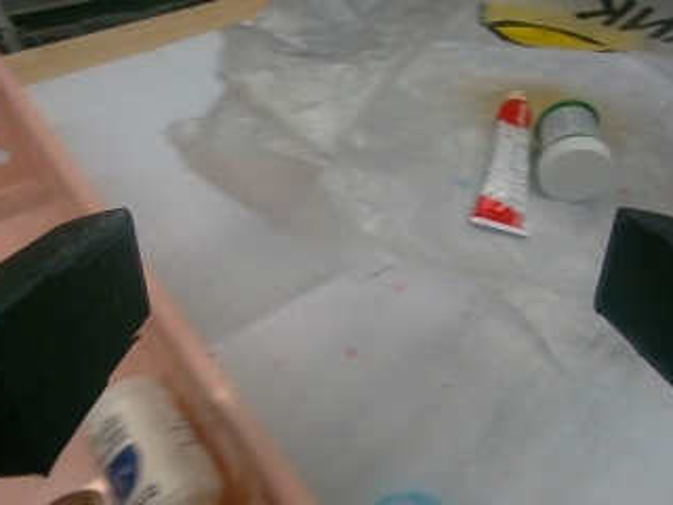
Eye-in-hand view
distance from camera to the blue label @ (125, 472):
146 mm
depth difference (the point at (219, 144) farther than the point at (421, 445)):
117 mm
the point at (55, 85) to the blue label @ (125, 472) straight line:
310 mm
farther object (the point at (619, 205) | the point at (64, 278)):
the point at (619, 205)
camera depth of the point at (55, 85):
343 mm
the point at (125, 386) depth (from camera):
163 mm
